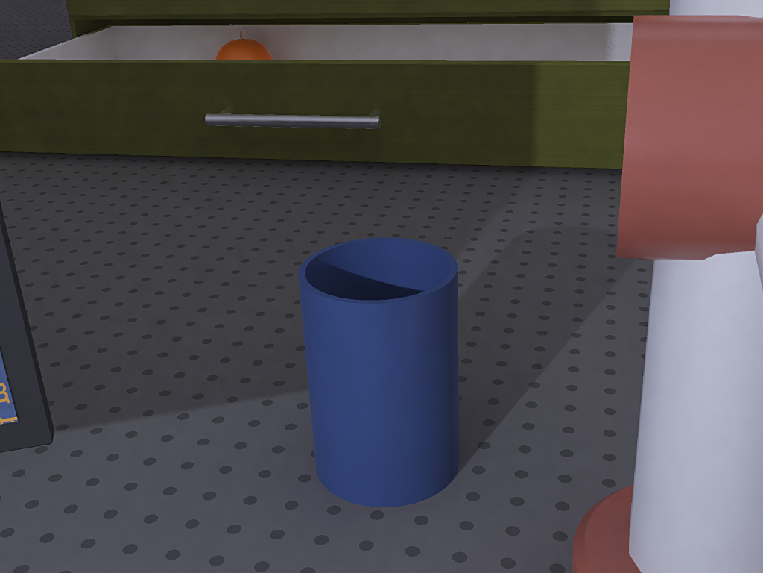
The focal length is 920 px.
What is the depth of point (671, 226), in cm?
25.0
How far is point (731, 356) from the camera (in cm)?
26.9
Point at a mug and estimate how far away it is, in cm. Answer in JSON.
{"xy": [382, 368], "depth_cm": 38.6}
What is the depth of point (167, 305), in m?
0.616
